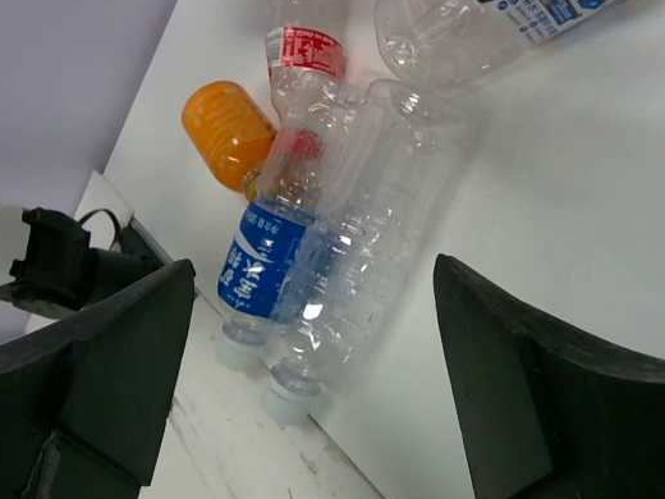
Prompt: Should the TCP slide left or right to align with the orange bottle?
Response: Left.

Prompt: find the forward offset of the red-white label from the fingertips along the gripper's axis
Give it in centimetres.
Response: Approx. 24 centimetres.

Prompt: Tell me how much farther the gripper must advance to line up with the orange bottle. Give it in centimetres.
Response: Approx. 21 centimetres.

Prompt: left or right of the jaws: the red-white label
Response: Left.

